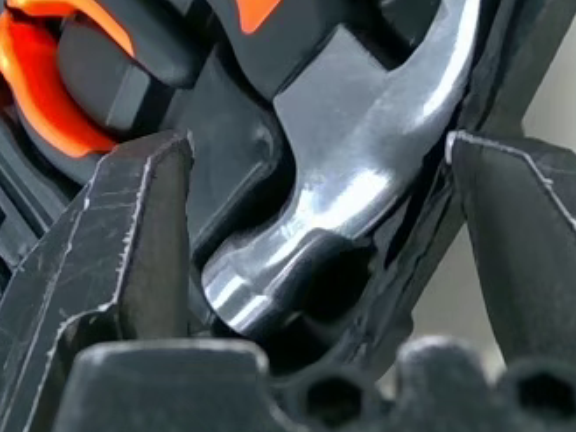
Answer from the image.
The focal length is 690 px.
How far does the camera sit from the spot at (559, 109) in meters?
0.143 m
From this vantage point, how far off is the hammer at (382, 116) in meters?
0.128 m
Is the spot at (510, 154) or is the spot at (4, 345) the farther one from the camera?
The spot at (510, 154)
